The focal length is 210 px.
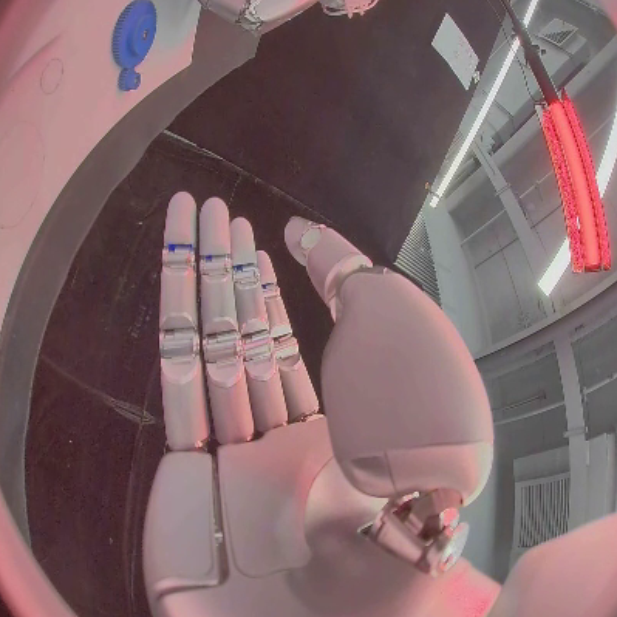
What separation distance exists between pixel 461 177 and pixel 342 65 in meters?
3.075

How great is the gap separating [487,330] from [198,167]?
3227 mm

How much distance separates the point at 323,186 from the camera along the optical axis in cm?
88.0

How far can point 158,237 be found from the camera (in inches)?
24.23

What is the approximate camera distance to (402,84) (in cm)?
64.1

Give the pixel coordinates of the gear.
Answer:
(136, 33)

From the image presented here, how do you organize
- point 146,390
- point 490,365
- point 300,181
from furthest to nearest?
point 490,365 → point 300,181 → point 146,390

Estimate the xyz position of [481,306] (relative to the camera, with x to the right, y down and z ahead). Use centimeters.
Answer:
(236.0, 1.0, 224.8)

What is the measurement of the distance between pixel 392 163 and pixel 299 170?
44.3cm

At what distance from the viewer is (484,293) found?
223.5 cm

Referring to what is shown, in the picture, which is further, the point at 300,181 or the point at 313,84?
the point at 300,181

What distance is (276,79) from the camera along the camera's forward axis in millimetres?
617

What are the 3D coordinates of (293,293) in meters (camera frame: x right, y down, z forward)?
(-0.060, -0.047, 0.809)

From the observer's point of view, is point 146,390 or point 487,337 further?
point 487,337

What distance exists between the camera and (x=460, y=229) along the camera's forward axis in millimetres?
2592

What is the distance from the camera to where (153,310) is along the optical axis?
22.39 inches

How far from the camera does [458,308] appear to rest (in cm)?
180.2

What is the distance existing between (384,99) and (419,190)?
43.1 cm
